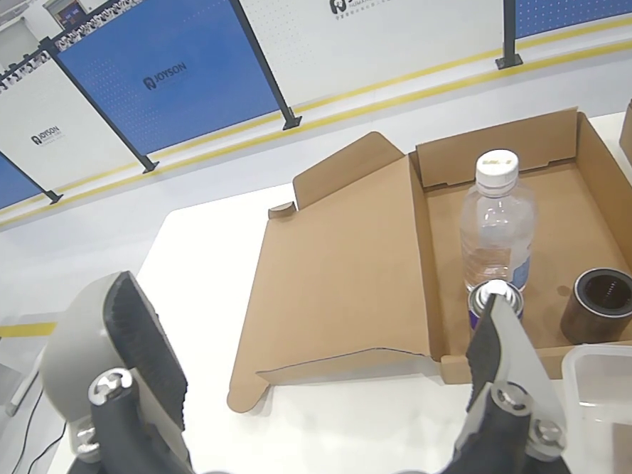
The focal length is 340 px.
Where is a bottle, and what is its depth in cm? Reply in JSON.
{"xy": [498, 218], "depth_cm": 28.0}
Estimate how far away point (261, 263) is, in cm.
55.7
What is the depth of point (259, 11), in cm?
204.3
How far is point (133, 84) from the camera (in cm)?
254.7
